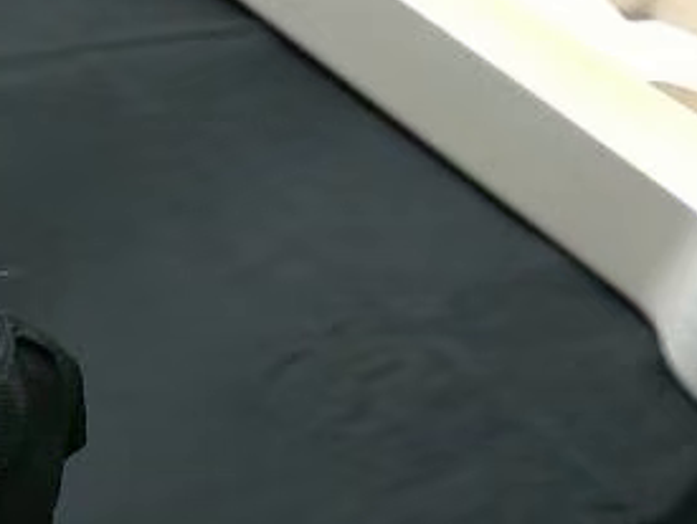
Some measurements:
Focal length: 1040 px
> Estimate how far from the lens the surface at <619, 312> is.
287 millimeters.
> Depth of the surface at <604, 193> from the viewer?
289 millimeters.
> distance camera the surface at <460, 267>
281 millimeters.
> Less than 400 millimeters between the lens and the surface at <688, 421>? (yes/no)
Yes.
> For this photo, is the surface at <211, 391> or the surface at <670, 411> closer to the camera?
The surface at <211, 391>.
> How far is the surface at <619, 312> located from the surface at <607, 56>?
98 millimeters.
